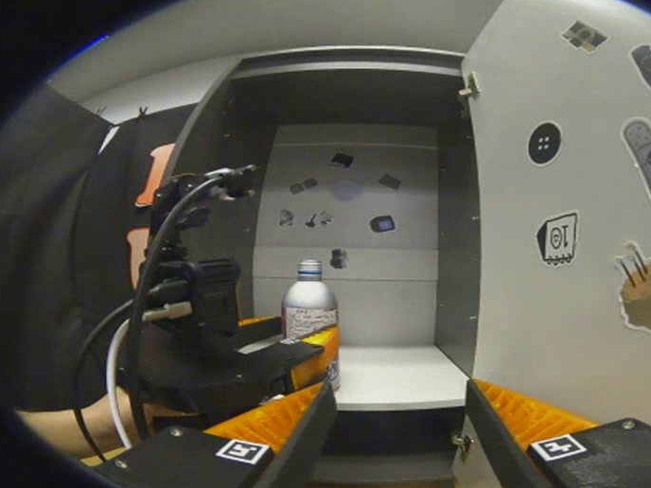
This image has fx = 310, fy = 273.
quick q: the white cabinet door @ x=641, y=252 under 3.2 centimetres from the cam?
no

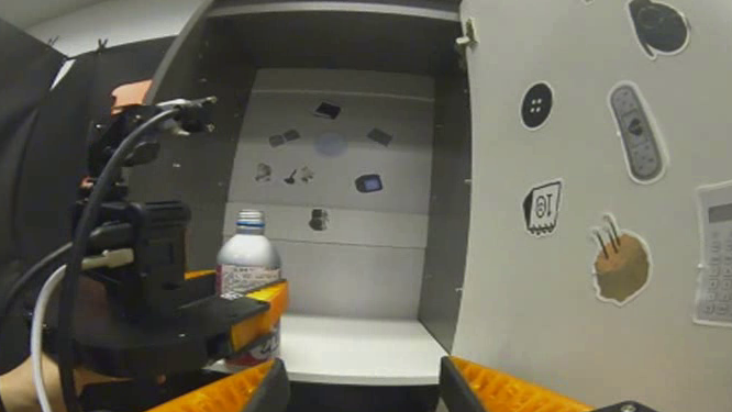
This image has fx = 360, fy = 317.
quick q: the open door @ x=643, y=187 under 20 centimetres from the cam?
yes

